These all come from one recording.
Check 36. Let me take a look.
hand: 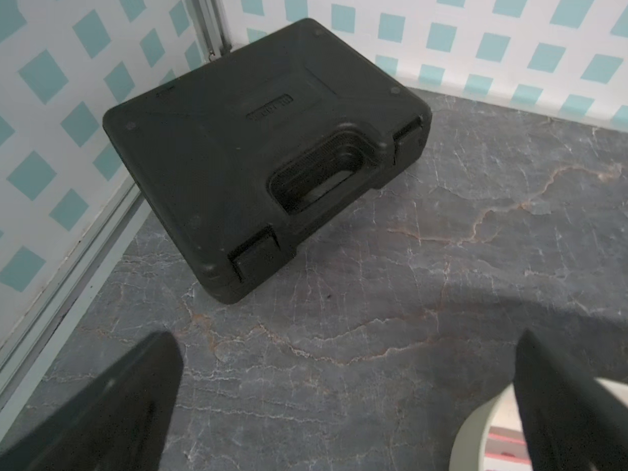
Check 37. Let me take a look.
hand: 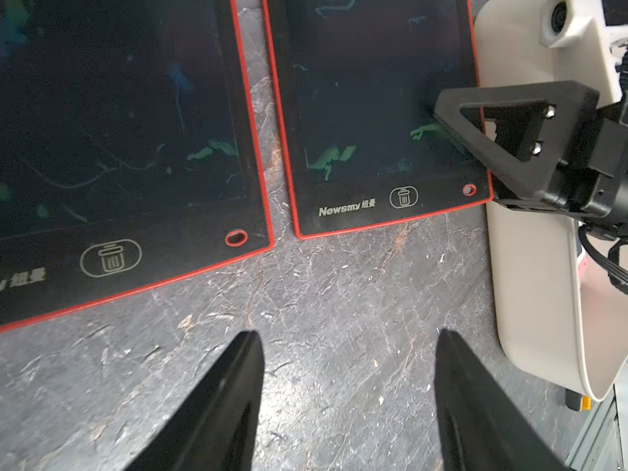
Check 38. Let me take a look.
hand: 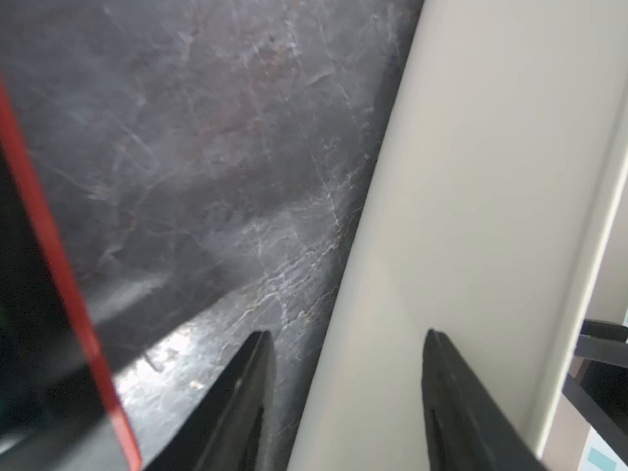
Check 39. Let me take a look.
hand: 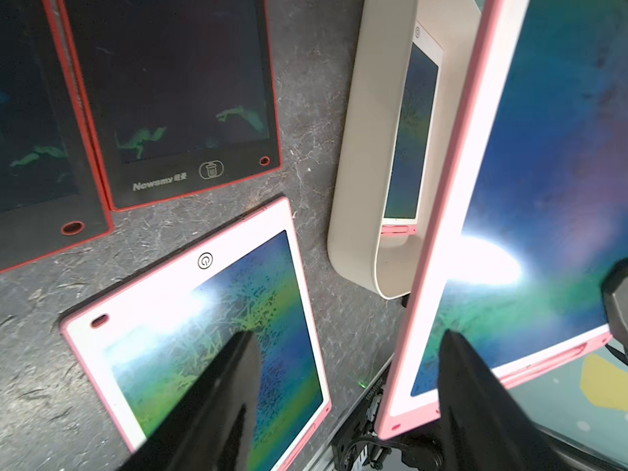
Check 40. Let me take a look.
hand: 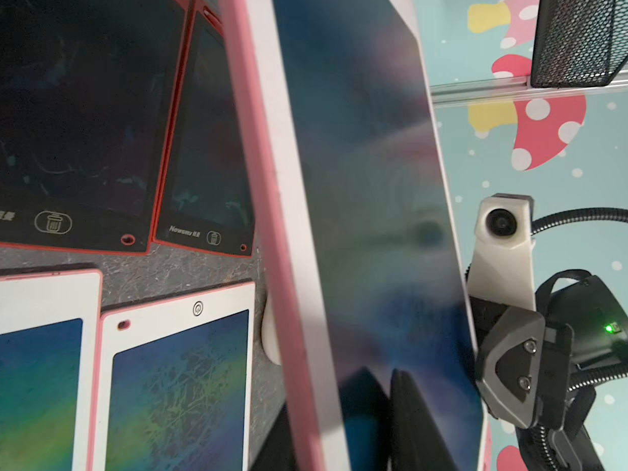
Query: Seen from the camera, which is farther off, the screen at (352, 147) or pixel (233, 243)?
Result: pixel (233, 243)
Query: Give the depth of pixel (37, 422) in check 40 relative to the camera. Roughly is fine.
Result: 9 inches
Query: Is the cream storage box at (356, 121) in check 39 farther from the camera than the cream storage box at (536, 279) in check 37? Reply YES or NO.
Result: YES
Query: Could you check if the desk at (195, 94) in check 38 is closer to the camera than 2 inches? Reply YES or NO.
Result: NO
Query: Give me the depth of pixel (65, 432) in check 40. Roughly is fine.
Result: 10 inches
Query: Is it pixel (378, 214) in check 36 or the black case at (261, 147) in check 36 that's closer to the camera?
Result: the black case at (261, 147) in check 36
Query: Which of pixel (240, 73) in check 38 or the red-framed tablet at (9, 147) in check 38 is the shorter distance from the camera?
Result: the red-framed tablet at (9, 147) in check 38
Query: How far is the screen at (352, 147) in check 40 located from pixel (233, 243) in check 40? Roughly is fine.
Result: 13 inches
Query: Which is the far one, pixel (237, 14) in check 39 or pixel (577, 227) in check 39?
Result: pixel (237, 14) in check 39
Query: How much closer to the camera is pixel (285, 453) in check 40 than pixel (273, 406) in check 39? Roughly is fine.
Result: 12 inches
